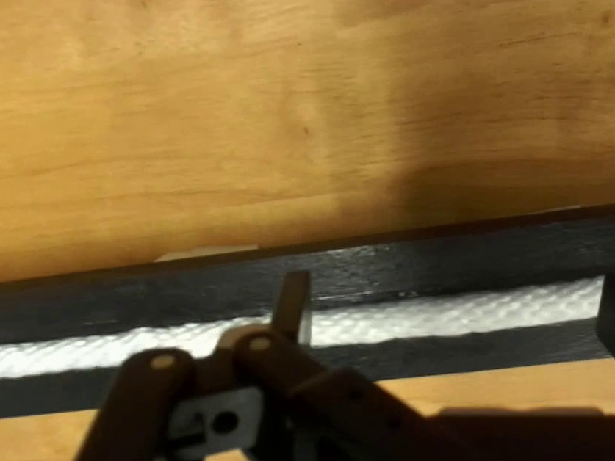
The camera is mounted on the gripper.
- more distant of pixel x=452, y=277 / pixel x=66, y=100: Pixel x=66, y=100
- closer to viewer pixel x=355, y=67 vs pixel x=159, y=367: Pixel x=159, y=367
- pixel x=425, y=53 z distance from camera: 24 cm
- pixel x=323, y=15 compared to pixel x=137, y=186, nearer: Pixel x=323, y=15
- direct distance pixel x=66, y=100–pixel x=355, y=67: 14 cm
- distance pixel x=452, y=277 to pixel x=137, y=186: 17 cm
